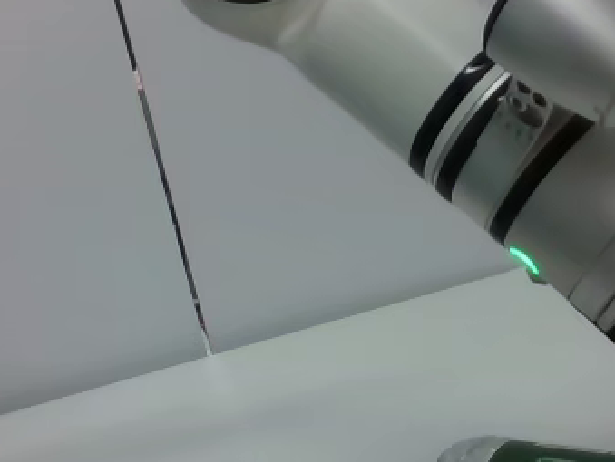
Input: Estimate how far from the lens pixel 303,274 is. Answer in a sentence.
Output: It's about 88.7 cm away.
Input: How far from the camera would you say pixel 443,330 is? Tell me briefly.
Output: About 79.7 cm from the camera.
Input: Need the farther of pixel 111,15 and pixel 452,385 from the camera. Answer in a sentence.
Output: That's pixel 111,15.
Input: distance pixel 111,15 and pixel 443,330
Tell me briefly.
Output: 33.7 cm or so.
Input: how far away is pixel 120,91 from the camera in this shot
Tell me briefly.
Output: Approximately 83.4 cm.
